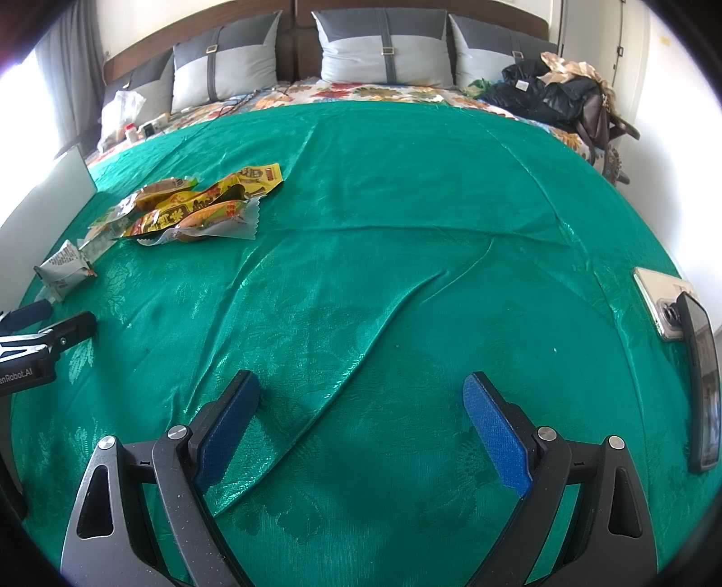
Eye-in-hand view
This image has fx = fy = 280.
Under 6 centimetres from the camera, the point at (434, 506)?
no
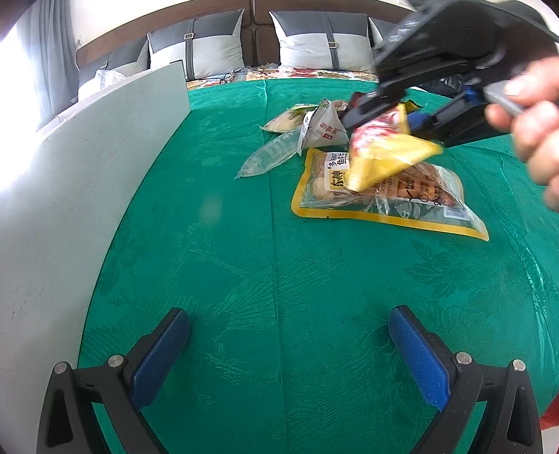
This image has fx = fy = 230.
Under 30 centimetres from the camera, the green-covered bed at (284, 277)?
yes
